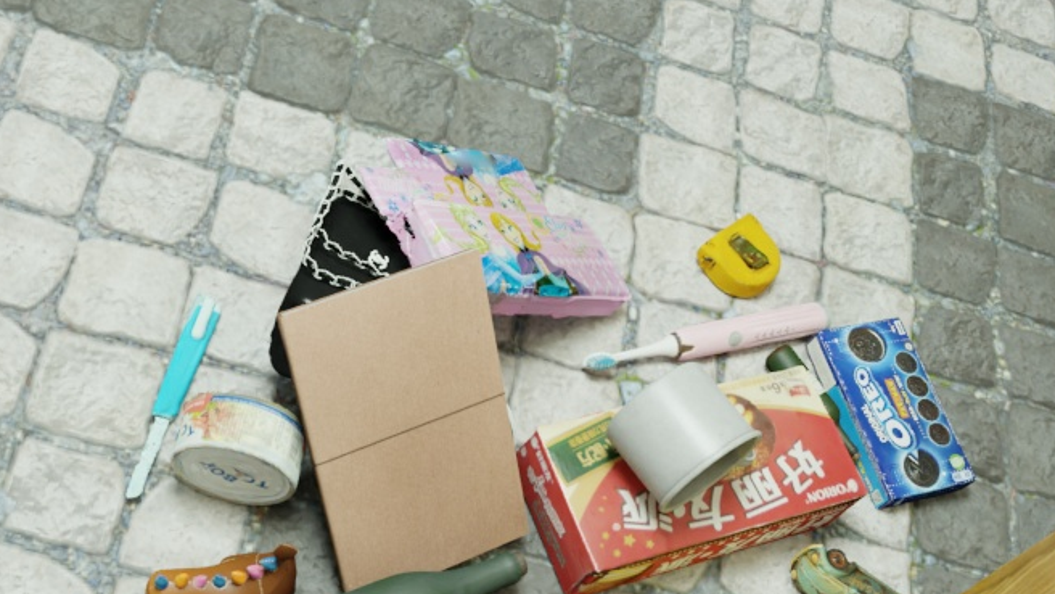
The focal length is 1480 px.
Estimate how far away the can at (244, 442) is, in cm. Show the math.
Edges: (170, 449), (304, 449)
Actual size ≈ 8.8 cm
Size in pixels = 304 - 170 = 134 px
Distance = focal length × actual size / size in pixels = 1480 × 8.8 / 134 = 97.2 cm
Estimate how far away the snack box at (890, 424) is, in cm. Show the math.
Edges: (849, 325), (927, 496)
Actual size ≈ 14.9 cm
Size in pixels = √((927 - 849)² + (496 - 325)²) = 188 px
Distance = focal length × actual size / size in pixels = 1480 × 14.9 / 188 = 117.3 cm
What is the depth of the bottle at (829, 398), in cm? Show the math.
Edges: (768, 353), (861, 449)
Actual size ≈ 10.4 cm
Size in pixels = √((861 - 768)² + (449 - 353)²) = 134 px
Distance = focal length × actual size / size in pixels = 1480 × 10.4 / 134 = 114.9 cm
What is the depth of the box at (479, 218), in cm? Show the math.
Edges: (394, 138), (579, 316)
Actual size ≈ 18.7 cm
Size in pixels = √((579 - 394)² + (316 - 138)²) = 257 px
Distance = focal length × actual size / size in pixels = 1480 × 18.7 / 257 = 107.7 cm
